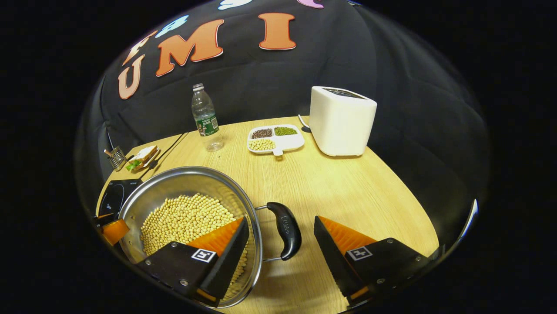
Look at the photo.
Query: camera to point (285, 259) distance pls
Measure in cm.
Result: 9.3 cm
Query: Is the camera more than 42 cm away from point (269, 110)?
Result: yes
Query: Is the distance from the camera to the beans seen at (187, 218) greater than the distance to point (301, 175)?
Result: no
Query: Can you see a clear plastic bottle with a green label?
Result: Yes, you can.
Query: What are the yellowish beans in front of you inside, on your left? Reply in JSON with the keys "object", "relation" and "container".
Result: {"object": "yellowish beans", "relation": "in", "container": "metal pot"}
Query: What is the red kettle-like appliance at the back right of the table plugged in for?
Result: The appliance there is white, not red.
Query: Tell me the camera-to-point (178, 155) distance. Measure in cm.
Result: 38.1 cm
